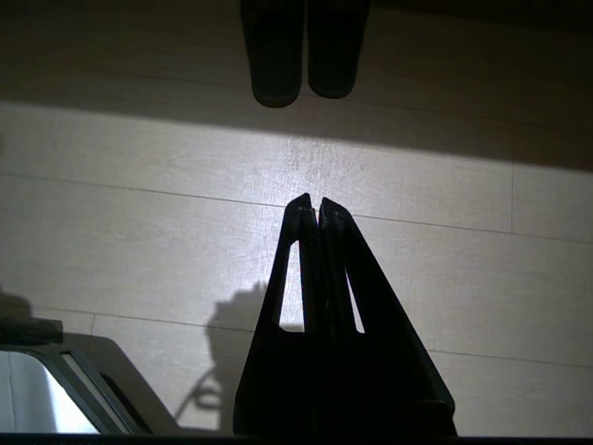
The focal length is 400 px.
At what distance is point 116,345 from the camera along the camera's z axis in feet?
1.900

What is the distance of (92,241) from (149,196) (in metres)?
0.111

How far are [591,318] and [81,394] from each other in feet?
2.371

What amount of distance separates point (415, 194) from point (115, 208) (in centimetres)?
48.0

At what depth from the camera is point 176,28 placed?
2.218 ft

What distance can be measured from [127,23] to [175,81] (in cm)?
13.7

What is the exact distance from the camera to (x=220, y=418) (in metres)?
0.572

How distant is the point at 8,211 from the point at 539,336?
0.852m

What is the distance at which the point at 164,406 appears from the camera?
57.0 cm

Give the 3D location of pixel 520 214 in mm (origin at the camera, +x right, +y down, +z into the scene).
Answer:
(367, -14, 661)

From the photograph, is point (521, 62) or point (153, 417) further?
point (521, 62)

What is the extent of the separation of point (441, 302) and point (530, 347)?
0.155 m

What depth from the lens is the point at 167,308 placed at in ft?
1.950

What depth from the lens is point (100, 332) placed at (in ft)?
1.904

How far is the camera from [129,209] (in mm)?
616

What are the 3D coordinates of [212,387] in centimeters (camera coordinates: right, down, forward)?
(-12.5, 24.2, 57.8)

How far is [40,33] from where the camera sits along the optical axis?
25.85 inches

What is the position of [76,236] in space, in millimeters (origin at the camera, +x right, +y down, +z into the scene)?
(-342, 21, 603)

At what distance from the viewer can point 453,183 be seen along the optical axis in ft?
2.174
